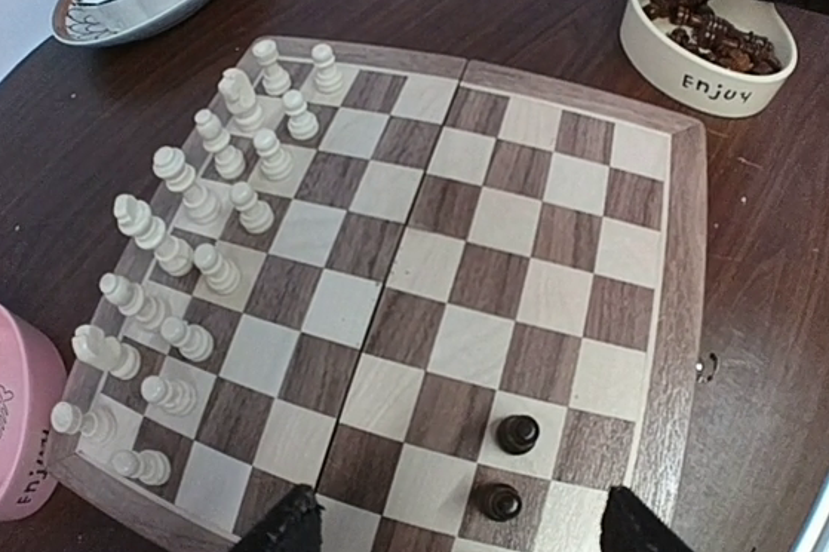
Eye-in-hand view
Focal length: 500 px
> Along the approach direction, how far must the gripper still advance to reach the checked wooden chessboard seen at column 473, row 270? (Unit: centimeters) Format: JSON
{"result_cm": 13}
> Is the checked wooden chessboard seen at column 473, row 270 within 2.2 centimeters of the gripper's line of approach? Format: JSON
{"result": true}
